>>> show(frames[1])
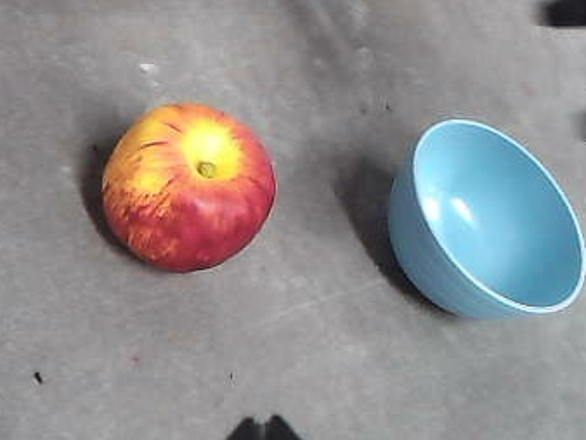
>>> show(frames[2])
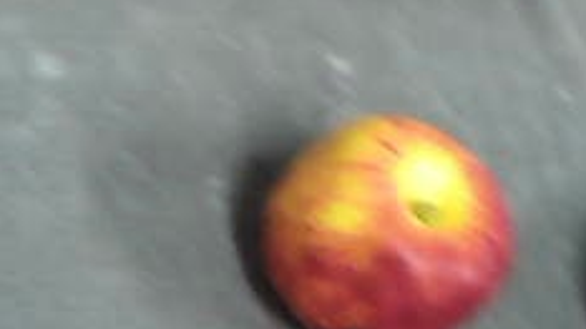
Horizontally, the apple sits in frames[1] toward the left.
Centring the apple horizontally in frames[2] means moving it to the left.
